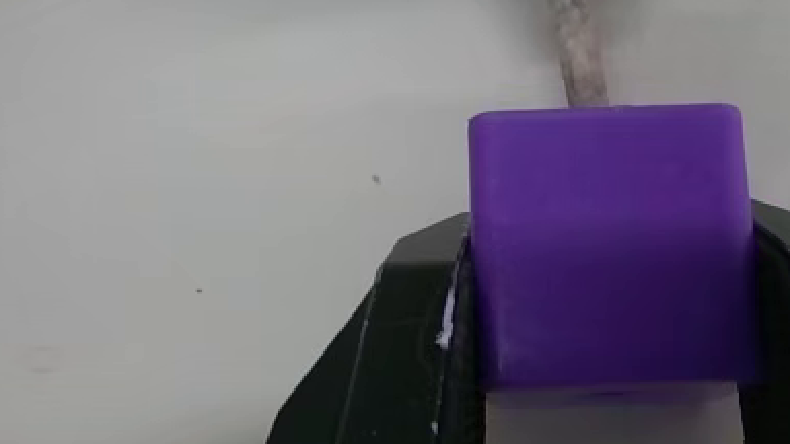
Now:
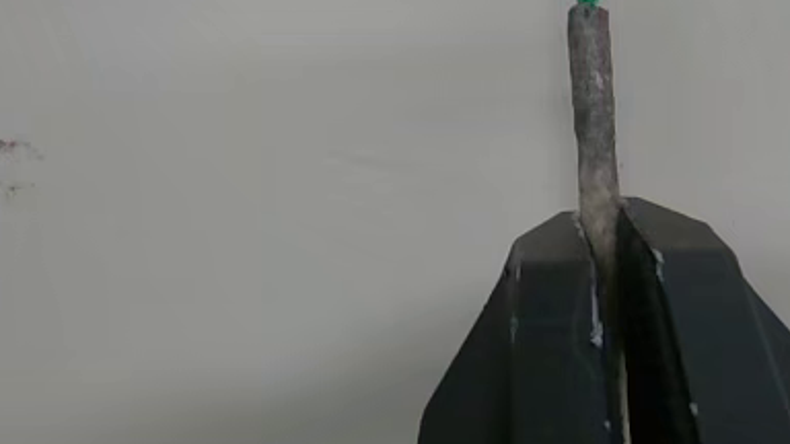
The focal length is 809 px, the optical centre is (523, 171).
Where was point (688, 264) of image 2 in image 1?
on the gripper
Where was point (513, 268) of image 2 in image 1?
on the gripper
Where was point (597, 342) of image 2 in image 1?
on the gripper
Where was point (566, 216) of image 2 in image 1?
on the gripper
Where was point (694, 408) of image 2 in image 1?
on the gripper
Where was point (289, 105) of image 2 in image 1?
out of view
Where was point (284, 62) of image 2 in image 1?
hidden
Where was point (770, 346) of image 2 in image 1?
on the gripper
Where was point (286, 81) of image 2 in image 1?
out of view
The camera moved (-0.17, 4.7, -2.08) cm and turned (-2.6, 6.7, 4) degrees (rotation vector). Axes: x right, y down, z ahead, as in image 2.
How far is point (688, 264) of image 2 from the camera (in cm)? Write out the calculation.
Same point in image 1: it moves with the camera, so can't triangulate
Depth ≈ 7.4 cm
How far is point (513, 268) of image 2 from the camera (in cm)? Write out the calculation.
Same point in image 1: it moves with the camera, so can't triangulate
Depth ≈ 7.7 cm
